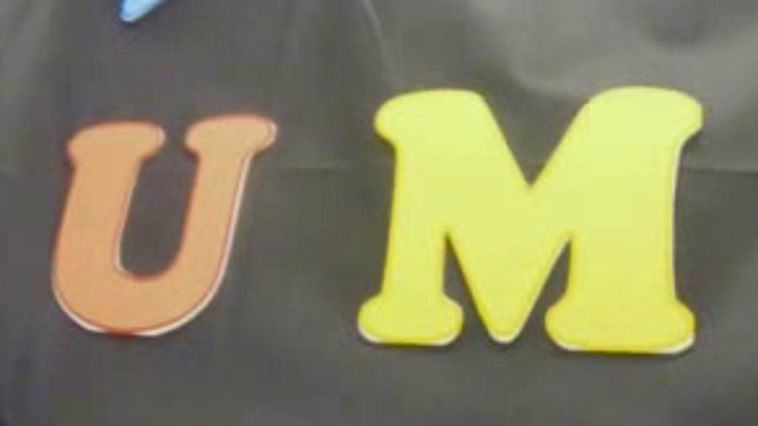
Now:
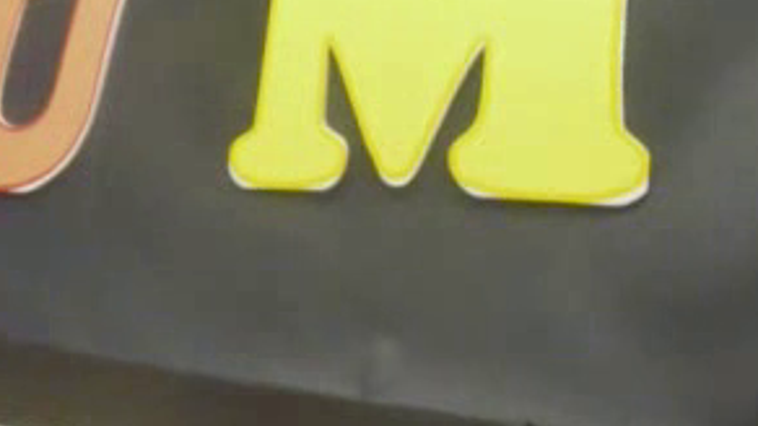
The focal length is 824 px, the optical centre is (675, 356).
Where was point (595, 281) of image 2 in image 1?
[657, 406]
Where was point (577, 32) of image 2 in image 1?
[639, 231]
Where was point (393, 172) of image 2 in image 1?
[501, 332]
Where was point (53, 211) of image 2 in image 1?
[182, 352]
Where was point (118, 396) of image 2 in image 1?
out of view
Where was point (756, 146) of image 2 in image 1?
out of view
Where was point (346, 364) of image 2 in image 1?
out of view
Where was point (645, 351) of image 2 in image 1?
out of view
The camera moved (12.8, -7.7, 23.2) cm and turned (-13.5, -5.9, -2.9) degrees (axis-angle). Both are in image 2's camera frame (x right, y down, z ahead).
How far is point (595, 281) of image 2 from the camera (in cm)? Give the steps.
Same point in image 1: (657, 406)
Lens distortion: too large to triangulate
Depth by eye ≈ 59.0 cm
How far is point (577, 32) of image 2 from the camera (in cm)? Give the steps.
Same point in image 1: (639, 231)
Lens distortion: too large to triangulate
Depth by eye ≈ 56.7 cm
